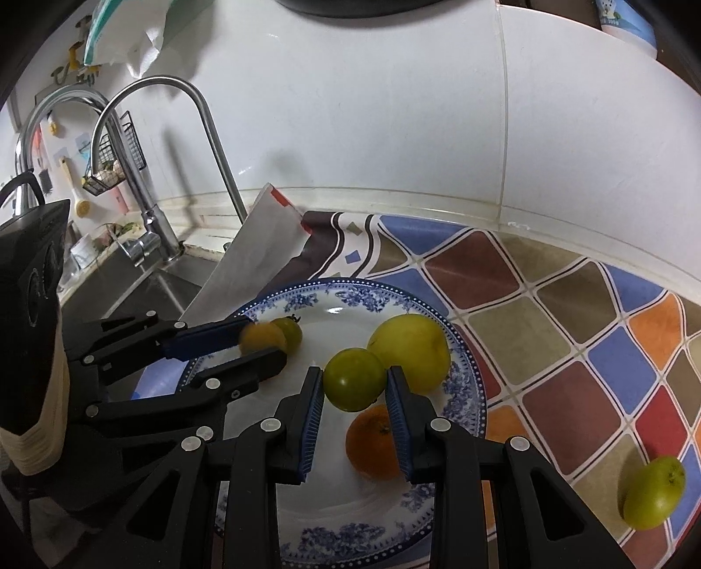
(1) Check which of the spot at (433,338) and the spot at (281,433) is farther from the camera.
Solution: The spot at (433,338)
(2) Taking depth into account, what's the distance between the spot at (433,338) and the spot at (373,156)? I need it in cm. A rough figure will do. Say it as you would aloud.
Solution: Eighteen centimetres
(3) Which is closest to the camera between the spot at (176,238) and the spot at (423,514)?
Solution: The spot at (423,514)
